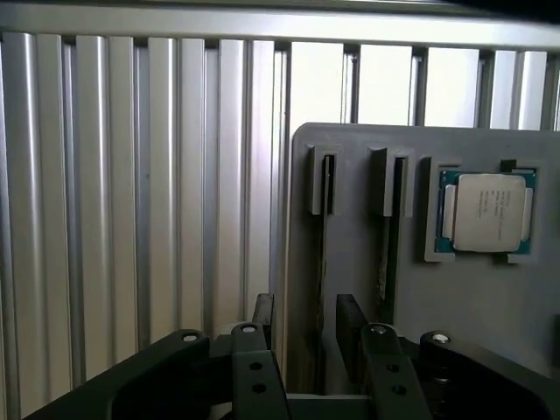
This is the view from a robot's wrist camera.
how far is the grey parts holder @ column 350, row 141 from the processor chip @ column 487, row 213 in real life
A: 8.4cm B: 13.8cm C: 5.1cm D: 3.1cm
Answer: A
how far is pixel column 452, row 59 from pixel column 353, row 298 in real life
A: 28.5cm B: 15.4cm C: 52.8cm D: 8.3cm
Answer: B
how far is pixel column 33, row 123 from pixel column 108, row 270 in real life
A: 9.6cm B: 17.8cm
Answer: A
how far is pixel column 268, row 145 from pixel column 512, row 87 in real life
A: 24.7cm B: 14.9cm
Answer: B
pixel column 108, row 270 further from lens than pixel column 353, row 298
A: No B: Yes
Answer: B
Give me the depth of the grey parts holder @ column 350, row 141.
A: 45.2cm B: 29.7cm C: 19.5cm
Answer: C
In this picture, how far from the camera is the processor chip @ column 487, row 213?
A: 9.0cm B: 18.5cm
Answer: B
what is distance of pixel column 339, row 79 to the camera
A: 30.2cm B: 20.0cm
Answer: B
